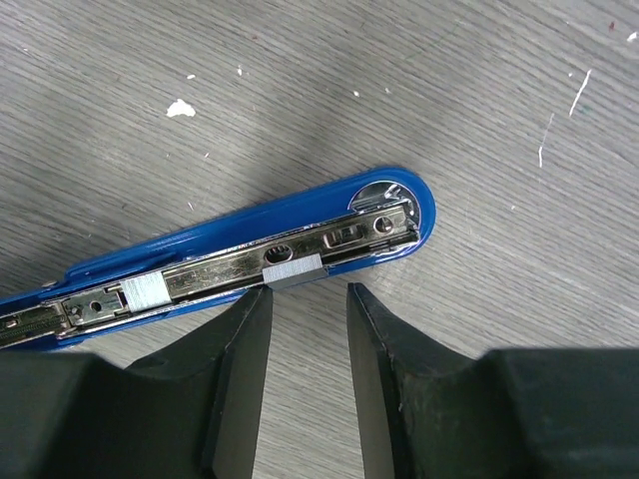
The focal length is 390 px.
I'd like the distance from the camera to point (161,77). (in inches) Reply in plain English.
About 5.8 in.
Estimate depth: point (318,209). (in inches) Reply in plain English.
Looks like 6.1 in.
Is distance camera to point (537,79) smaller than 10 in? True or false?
true
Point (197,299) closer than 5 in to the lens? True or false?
false
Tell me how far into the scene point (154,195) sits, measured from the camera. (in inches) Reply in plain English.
Close to 6.3 in.
